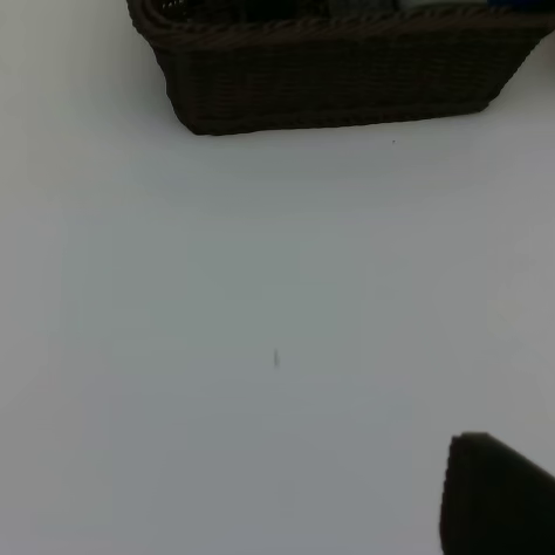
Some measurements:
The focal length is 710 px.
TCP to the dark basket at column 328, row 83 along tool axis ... 15.5 in.
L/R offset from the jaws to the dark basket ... 3.5 in to the right.
